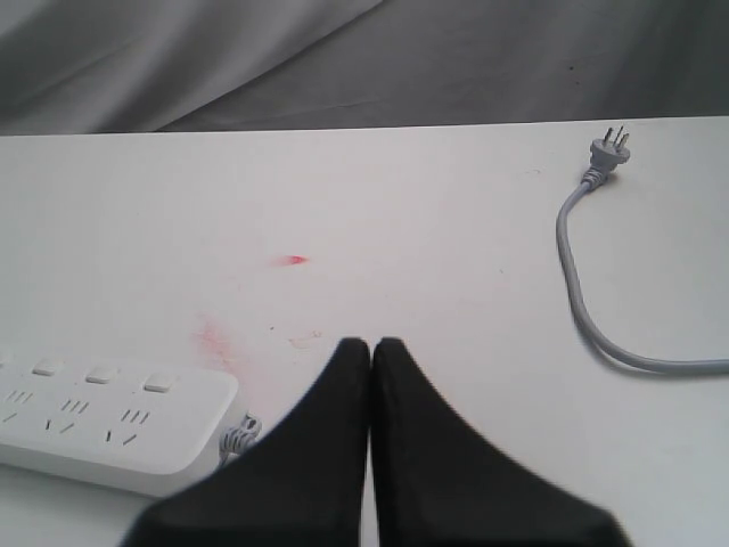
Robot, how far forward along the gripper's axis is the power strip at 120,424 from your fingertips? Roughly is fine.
0.16 metres
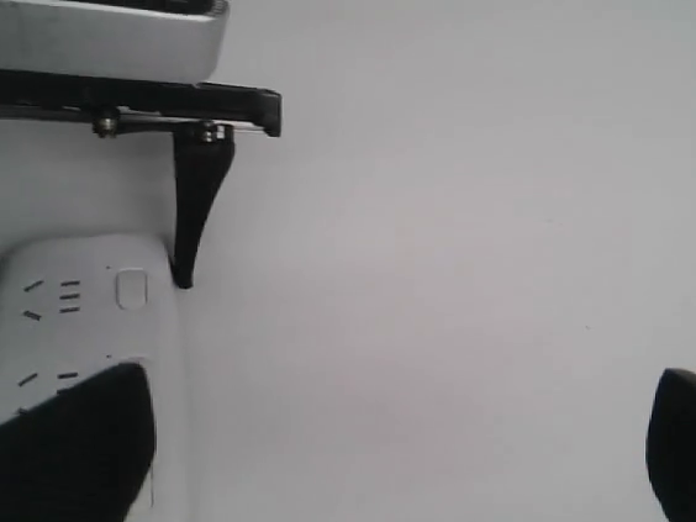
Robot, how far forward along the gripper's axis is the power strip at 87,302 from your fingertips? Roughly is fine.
0.15 metres
